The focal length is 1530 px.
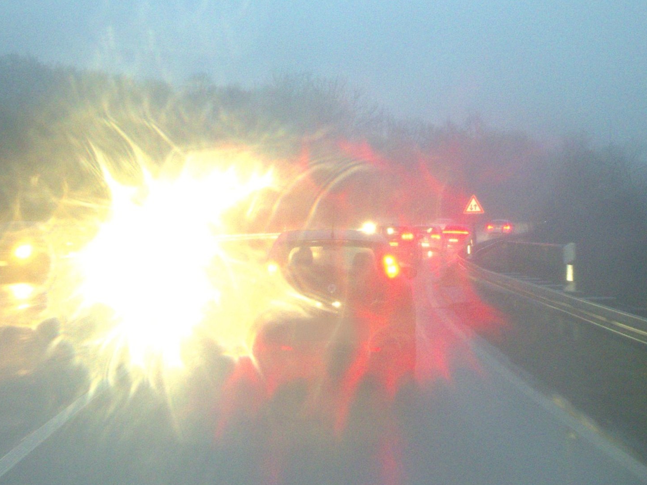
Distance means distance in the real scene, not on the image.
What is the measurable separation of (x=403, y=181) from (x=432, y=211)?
5.43ft

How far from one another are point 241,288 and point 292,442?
144 centimetres

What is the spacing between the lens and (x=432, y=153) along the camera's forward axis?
60749 millimetres

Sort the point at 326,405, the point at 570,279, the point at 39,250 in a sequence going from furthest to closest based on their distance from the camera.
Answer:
the point at 39,250 > the point at 570,279 > the point at 326,405

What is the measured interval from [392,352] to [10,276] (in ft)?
84.9

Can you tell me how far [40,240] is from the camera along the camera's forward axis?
1505 inches

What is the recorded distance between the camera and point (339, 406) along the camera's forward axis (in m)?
13.6

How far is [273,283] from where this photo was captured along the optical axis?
13652 millimetres

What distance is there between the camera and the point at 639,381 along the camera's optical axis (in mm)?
14344

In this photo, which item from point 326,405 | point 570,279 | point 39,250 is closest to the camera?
point 326,405

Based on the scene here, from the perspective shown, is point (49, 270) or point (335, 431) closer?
point (335, 431)

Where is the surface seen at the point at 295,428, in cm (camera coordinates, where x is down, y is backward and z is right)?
(165, -1362, -25)

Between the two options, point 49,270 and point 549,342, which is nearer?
point 549,342

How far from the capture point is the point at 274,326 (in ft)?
44.9

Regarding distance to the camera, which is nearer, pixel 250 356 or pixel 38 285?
pixel 250 356

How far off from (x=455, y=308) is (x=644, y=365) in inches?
108

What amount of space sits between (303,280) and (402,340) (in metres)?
1.05

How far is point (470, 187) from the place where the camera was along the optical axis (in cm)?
6055

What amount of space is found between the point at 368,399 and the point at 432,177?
155ft

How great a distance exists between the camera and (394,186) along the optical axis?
2393 inches

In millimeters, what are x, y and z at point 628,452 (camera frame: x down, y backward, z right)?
(1410, -10323, 2062)

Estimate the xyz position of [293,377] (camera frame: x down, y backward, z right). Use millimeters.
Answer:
(1205, -13683, -268)

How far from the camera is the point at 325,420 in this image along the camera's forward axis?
13549mm
